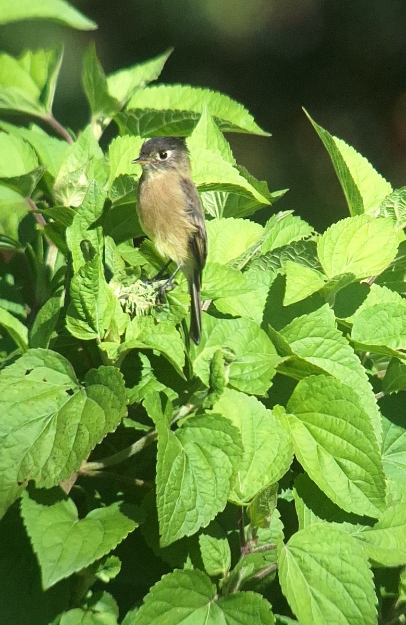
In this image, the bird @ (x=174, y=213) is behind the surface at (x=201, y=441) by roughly 250 millimetres.
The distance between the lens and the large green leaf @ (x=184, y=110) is 656 millimetres.
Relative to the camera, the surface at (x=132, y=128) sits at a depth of 664 millimetres.
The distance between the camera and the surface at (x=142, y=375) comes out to 571 millimetres.
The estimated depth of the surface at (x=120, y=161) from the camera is 616 millimetres.
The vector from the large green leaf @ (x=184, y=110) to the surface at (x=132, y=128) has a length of 31 millimetres.
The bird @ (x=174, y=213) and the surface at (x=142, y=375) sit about 247 millimetres from each other.
